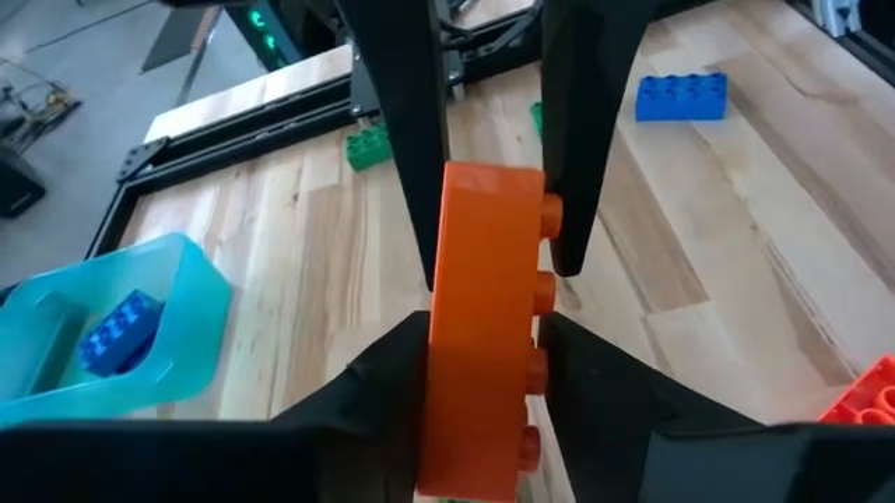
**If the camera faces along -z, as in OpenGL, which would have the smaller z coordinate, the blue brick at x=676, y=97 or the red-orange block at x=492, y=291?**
the blue brick

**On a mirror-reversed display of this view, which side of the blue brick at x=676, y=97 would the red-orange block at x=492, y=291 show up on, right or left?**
right

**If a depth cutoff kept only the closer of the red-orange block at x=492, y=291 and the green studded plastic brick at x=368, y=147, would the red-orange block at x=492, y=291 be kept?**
yes

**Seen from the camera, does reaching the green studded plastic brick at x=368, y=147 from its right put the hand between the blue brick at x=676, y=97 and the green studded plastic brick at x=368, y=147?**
yes

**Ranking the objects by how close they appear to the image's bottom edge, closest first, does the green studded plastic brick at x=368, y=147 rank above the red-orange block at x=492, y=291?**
no

